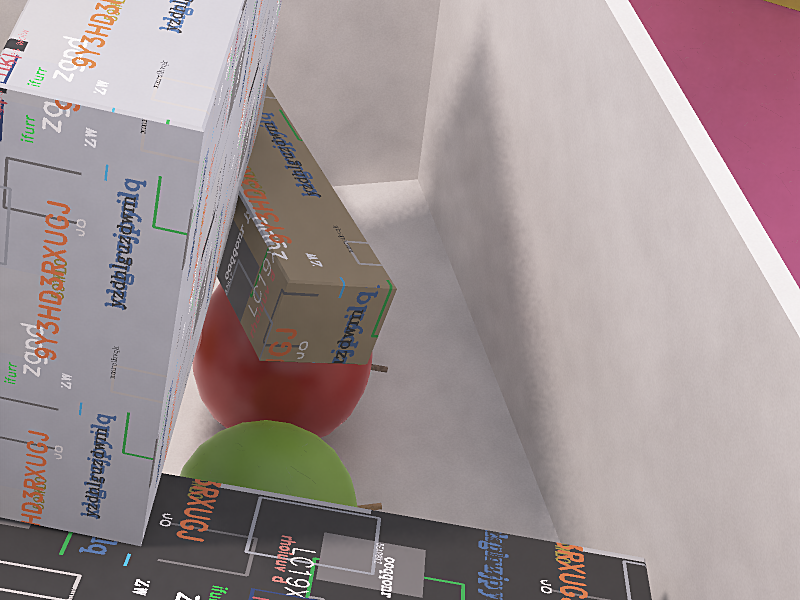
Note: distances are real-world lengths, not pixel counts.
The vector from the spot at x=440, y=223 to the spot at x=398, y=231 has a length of 2.0 centimeters.
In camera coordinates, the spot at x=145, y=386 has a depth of 49.4 centimeters.
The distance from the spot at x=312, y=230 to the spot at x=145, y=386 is 17.5 centimeters.
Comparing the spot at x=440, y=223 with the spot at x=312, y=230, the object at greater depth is the spot at x=440, y=223.
